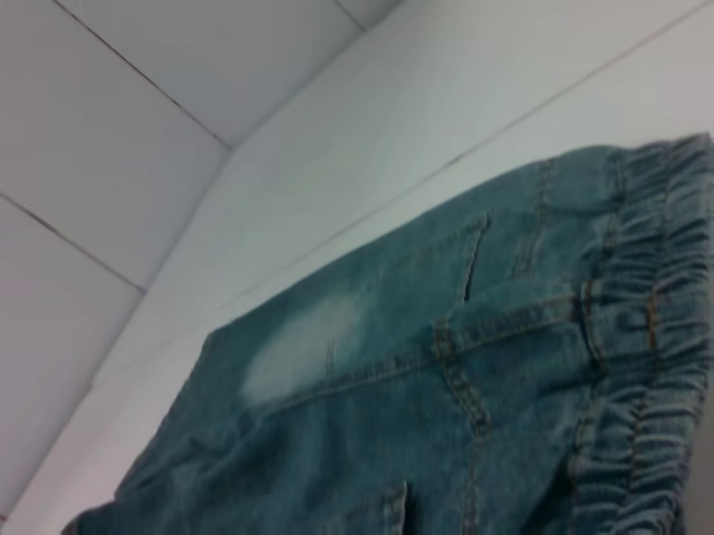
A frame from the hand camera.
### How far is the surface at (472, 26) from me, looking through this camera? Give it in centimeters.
72 cm

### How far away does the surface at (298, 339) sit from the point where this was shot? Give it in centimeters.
53 cm

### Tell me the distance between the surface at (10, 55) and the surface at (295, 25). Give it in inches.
18 in

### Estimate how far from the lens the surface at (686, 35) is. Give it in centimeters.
40 cm

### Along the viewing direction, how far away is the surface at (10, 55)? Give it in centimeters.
108 cm

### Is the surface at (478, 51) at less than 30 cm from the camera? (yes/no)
No

